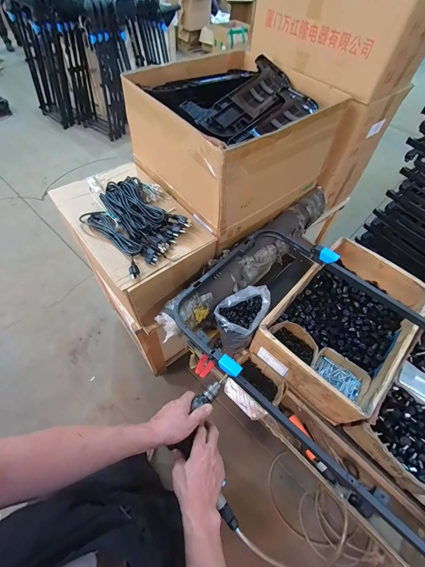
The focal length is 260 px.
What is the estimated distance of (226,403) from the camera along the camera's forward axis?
4.945ft

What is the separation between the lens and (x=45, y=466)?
0.400 m

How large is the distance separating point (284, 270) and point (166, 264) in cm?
59.1

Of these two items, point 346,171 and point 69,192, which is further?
point 346,171

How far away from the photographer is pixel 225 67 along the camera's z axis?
1.041 meters

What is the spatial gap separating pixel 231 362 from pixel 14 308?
66.90 inches

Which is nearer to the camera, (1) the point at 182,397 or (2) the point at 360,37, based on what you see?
(1) the point at 182,397

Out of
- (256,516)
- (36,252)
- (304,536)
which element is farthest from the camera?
(36,252)

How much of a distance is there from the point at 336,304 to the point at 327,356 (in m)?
0.208

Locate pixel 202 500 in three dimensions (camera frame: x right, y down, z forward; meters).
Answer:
(-0.017, 0.378, 0.460)

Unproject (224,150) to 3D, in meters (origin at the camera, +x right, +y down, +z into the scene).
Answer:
(0.030, -0.318, 0.630)

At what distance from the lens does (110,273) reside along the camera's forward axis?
761 millimetres

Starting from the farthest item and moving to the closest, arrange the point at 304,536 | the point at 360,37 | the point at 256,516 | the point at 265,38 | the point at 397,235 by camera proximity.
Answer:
1. the point at 397,235
2. the point at 256,516
3. the point at 304,536
4. the point at 265,38
5. the point at 360,37

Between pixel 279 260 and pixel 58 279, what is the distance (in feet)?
5.136

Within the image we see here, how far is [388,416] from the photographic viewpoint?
0.762 metres

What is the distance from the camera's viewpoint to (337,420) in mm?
762

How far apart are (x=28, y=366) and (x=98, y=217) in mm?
1161

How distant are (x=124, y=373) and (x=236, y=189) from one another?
1208mm

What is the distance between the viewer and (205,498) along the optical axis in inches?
18.35

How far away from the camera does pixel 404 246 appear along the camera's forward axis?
1522mm

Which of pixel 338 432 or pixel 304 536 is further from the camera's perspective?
pixel 304 536

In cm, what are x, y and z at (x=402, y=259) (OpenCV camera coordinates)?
(112.0, -14.1, 155.8)

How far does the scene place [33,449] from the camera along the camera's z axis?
392mm
